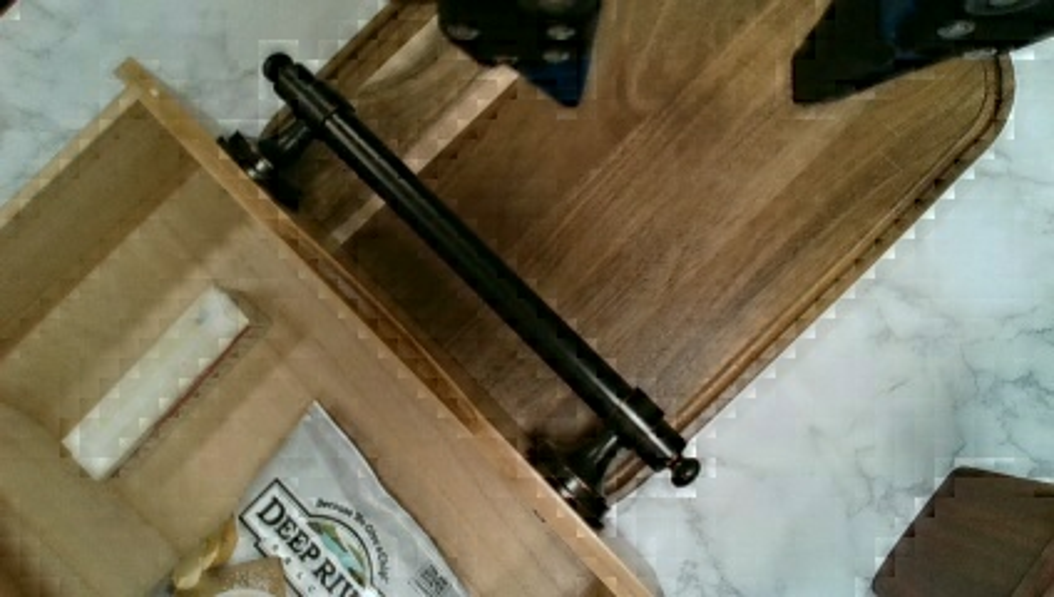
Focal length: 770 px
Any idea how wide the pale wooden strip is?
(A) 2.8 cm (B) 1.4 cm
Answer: A
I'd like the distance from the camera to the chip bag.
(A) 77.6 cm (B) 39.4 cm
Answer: B
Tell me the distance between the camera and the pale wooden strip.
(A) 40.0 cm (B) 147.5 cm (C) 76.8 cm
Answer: A
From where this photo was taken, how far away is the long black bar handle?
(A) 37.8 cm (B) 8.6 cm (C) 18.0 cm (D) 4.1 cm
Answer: A
